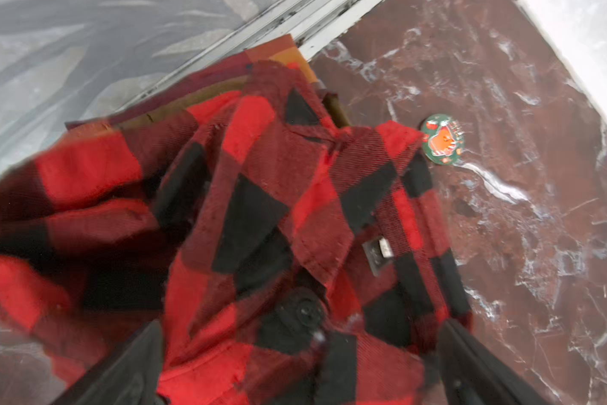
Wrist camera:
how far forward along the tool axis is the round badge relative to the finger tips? approx. 209 millimeters
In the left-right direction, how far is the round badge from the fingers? right by 147 millimeters
